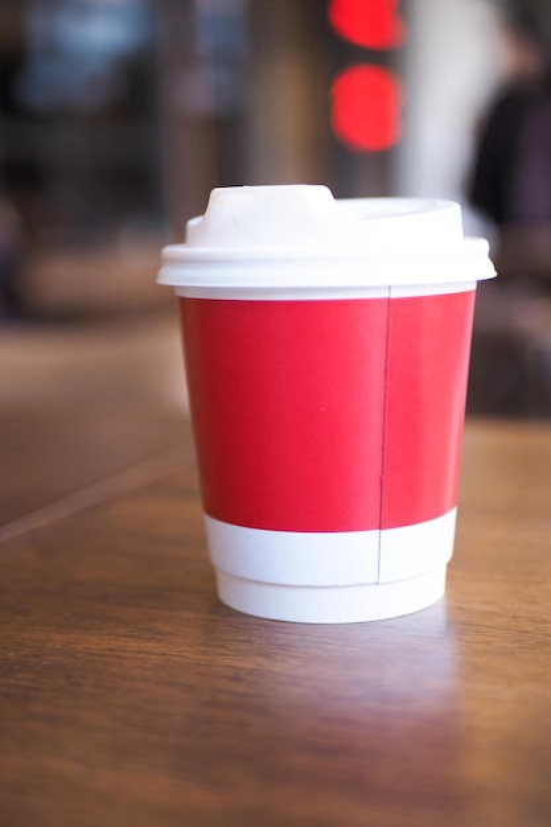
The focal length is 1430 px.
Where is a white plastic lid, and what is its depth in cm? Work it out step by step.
Position in the image: (323, 241)
Edges: (164, 249), (486, 243)
Apparent size = √((486 − 164)² + (249 − 243)²) = 322 px
Physical size ≈ 8.3 cm
Distance = focal length × physical size ÷ apparent size = 1430 × 8.3 ÷ 322 = 36.9 cm
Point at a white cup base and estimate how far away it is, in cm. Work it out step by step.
Position in the image: (332, 597)
Edges: (223, 600), (443, 595)
Apparent size = √((443 − 223)² + (600 − 595)²) = 220 px
Physical size ≈ 5.9 cm
Distance = focal length × physical size ÷ apparent size = 1430 × 5.9 ÷ 220 = 38.4 cm
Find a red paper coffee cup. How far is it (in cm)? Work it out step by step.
Position in the image: (327, 396)
Edges: (315, 186), (334, 618)
Apparent size = √((334 − 315)² + (618 − 186)²) = 432 px
Physical size ≈ 11.4 cm
Distance = focal length × physical size ÷ apparent size = 1430 × 11.4 ÷ 432 = 37.7 cm
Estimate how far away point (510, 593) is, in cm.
40.0
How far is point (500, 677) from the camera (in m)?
0.35
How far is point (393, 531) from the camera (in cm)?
38.3
